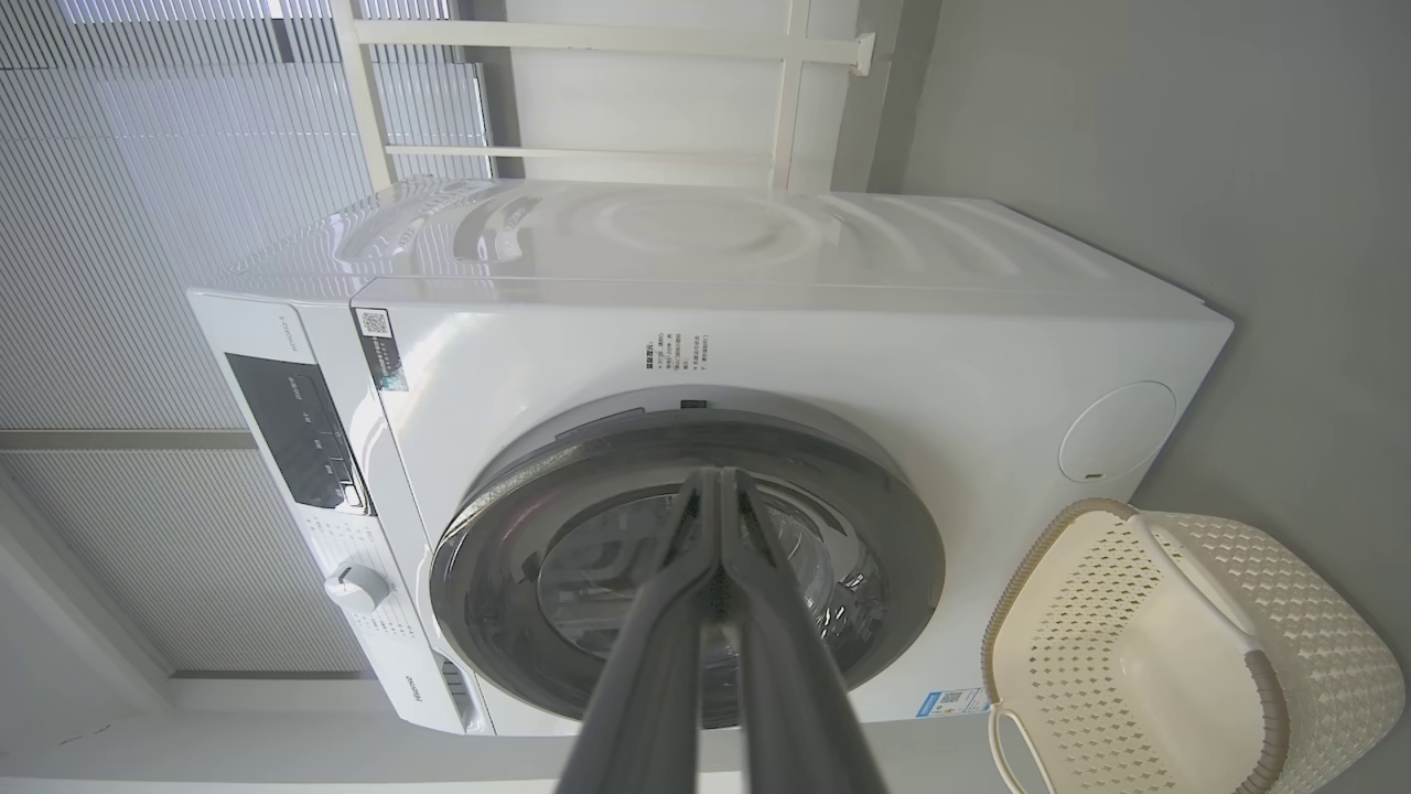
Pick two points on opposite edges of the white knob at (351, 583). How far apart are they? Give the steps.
True span ≈ 5.3 cm
Endpoints: (337, 569), (375, 607)
Apparent span = √((375 - 337)² + (607 - 569)²) = 54 px
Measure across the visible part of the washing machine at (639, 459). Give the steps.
True span ≈ 79.3 cm
Endpoints: (262, 454), (1147, 467)
Apparent span = √((1147 - 262)² + (467 - 454)²) = 885 px
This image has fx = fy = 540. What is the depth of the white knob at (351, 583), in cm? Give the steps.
Depth = focal length × true span / apparent span = 540 × 5.3 / 54 = 53.0 cm
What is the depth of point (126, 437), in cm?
152.9
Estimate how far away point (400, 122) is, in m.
1.15
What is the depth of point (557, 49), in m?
1.06
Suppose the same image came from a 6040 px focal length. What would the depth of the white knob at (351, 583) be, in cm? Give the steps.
Depth = focal length × true span / apparent span = 6040 × 5.3 / 54 = 592.8 cm
